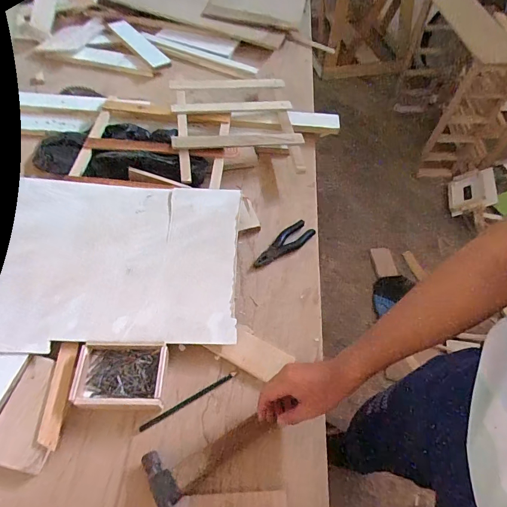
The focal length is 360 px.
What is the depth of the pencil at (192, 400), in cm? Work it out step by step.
Opposite edges: (138, 431), (237, 373)
True size across the view ≈ 17.9 cm
Size in the image = sqrt((237 - 138)^2 + (431 - 373)^2) = 115 px
Depth = focal length * true size / size in the image = 360 * 17.9 / 115 = 56.0 cm
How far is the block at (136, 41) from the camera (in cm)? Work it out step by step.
Opposite edges: (112, 22), (164, 67)
True size across the view ≈ 20.9 cm
Size in the image = sqrt((164 - 112)^2 + (67 - 22)^2) = 69 px
Depth = focal length * true size / size in the image = 360 * 20.9 / 69 = 109.0 cm
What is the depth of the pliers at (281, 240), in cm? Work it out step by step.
Opposite edges: (251, 267), (304, 226)
True size across the view ≈ 13.5 cm
Size in the image = sqrt((304 - 251)^2 + (267 - 226)^2) = 67 px
Depth = focal length * true size / size in the image = 360 * 13.5 / 67 = 72.5 cm
